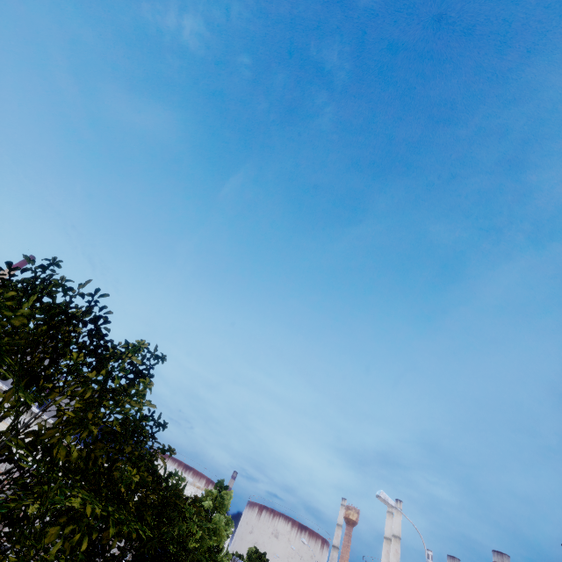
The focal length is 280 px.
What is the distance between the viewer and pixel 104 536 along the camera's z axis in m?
4.47

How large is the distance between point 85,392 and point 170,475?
124 inches

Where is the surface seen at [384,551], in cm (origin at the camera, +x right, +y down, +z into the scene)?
(2869, 7507, 7812)

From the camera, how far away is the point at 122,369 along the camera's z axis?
4.78 m

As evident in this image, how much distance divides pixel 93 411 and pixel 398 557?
102 meters

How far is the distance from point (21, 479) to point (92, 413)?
1.41 meters

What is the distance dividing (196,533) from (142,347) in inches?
462

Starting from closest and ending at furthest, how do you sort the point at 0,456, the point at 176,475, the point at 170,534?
the point at 0,456 < the point at 170,534 < the point at 176,475

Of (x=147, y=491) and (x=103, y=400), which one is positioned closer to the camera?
(x=103, y=400)

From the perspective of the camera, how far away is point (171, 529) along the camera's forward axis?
10.8 metres

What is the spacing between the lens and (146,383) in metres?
5.59

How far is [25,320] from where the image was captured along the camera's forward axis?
4.45 metres

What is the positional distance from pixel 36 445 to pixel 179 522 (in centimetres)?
1024

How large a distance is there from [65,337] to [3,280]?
6.18ft

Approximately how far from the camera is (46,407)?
4.44 meters

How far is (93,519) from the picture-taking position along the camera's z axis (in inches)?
169

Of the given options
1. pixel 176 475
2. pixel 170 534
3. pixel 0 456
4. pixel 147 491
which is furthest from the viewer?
pixel 176 475

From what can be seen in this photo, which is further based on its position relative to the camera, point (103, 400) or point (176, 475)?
point (176, 475)

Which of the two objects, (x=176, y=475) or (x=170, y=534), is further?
(x=176, y=475)

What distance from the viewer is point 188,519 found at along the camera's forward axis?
1238 centimetres

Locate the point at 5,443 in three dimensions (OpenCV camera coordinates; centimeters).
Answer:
(-389, 229, 397)

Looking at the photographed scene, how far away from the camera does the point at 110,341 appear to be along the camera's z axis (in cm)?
470

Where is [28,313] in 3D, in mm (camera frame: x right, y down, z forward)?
(-4039, 513, 4496)
